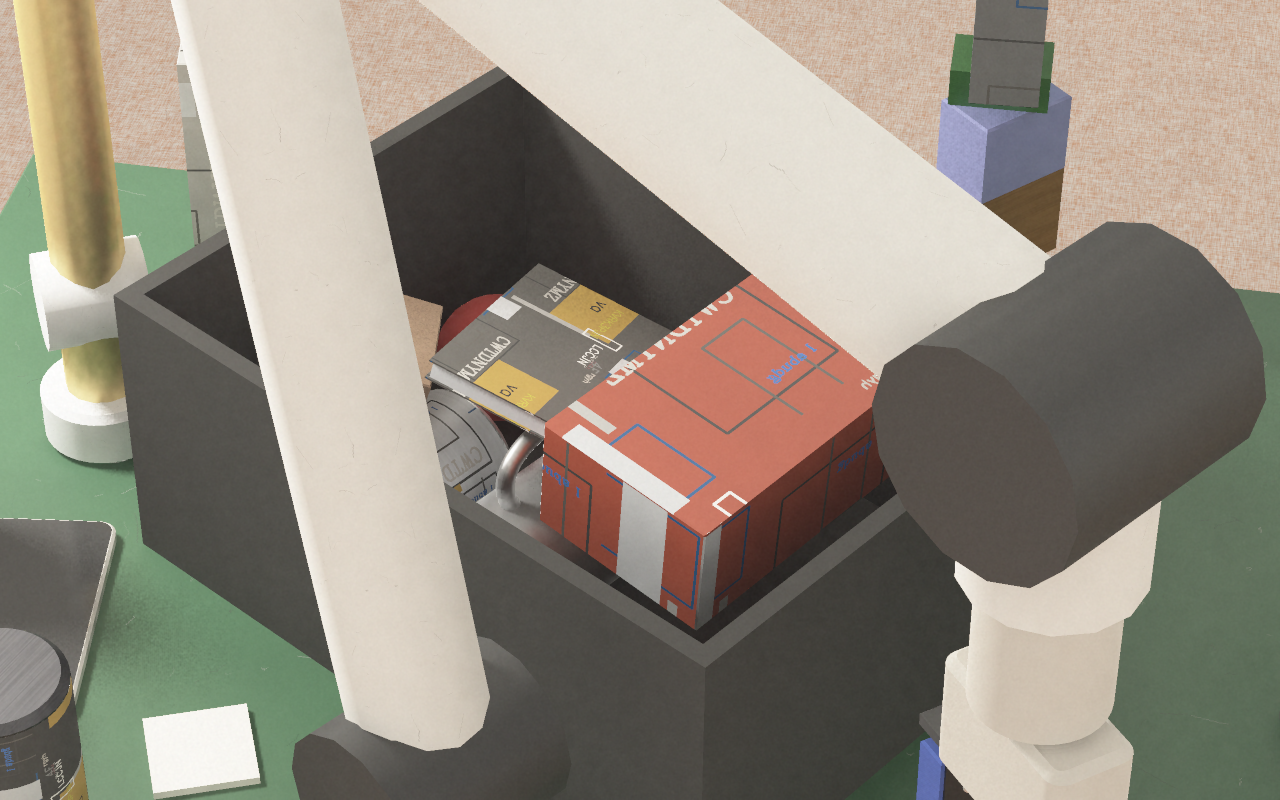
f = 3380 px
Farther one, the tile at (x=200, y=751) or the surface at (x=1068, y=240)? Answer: The surface at (x=1068, y=240).
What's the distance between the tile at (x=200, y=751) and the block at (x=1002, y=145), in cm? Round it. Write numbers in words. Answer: Fifty-five centimetres.
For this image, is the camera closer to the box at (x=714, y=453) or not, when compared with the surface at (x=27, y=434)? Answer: Yep.
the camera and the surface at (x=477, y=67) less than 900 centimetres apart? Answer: Yep.
